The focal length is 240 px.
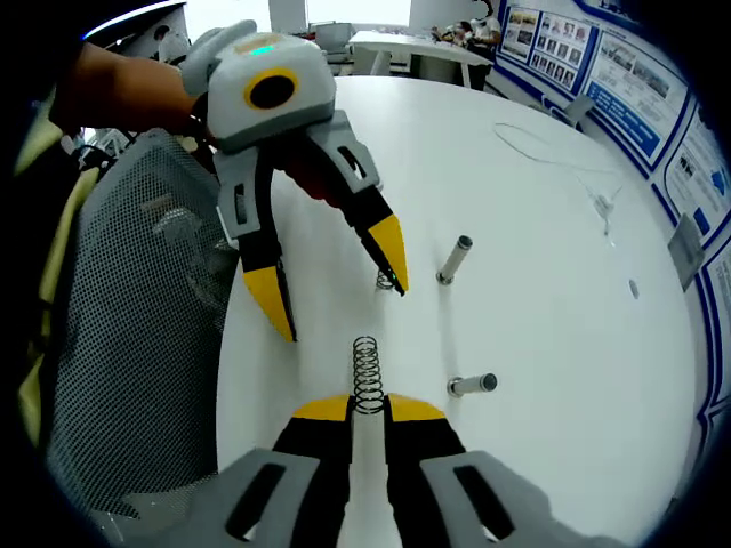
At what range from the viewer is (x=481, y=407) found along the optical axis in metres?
0.17

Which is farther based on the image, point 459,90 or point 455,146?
point 459,90

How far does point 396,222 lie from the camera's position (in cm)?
14.4

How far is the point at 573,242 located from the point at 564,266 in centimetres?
6.3

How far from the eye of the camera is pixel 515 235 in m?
0.25

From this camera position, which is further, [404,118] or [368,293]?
[404,118]

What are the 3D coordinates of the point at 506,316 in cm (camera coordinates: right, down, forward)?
(13.2, 3.3, 20.5)

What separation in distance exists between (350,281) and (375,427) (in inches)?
5.04

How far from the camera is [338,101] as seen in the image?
1.348 feet

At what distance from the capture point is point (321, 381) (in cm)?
17.8

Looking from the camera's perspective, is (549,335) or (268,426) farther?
(549,335)

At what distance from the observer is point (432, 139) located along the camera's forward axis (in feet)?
1.10

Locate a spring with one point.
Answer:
[367, 377]

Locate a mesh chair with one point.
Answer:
(149, 308)

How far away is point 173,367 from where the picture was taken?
6.06 inches

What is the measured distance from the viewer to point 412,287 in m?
0.22

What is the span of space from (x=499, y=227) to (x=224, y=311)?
0.33m

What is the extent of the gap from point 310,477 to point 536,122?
0.83 m

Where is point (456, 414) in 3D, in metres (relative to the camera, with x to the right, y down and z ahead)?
(0.071, 0.108, 0.166)
